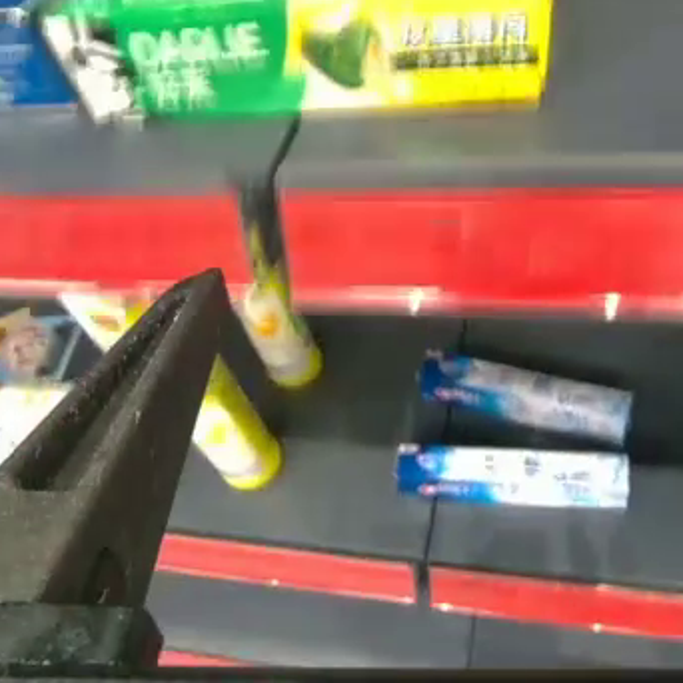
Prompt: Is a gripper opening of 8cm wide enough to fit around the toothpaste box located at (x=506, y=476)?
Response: yes

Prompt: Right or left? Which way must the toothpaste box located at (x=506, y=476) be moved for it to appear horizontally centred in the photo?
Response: left

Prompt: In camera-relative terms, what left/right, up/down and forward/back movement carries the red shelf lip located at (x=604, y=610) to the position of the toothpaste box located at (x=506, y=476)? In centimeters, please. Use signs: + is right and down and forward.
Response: (-8.1, -11.0, 3.4)

